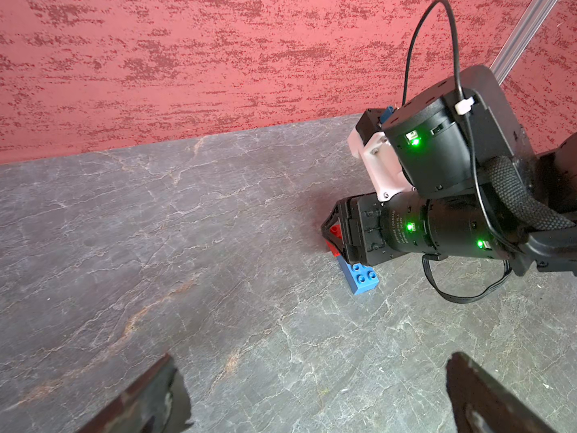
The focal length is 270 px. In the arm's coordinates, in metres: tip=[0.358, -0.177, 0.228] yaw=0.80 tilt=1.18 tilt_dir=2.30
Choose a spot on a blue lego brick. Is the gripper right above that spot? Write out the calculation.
Blue lego brick: at (360, 274)
Where the gripper would land: (273, 426)
Offset right in the image ~ 0.096 m
Offset up in the image ~ 0.145 m
Image right, in the arm's axes = (cos(yaw), sin(yaw)) = (cos(0.80), sin(0.80)) = (0.697, 0.717)
Image up, in the arm's axes = (-sin(yaw), cos(yaw)) = (-0.717, 0.697)
Move = offset right * image right + offset up * image up = 0.096 * (0.697, 0.717) + 0.145 * (-0.717, 0.697) = (-0.037, 0.170) m
Target = tip + move = (0.358, -0.177) + (-0.037, 0.170) = (0.321, -0.007) m
Length of the move = sqrt((-0.037)**2 + 0.170**2) = 0.174 m
Lined up (within 0.02 m)? 0.174 >= 0.02, so no
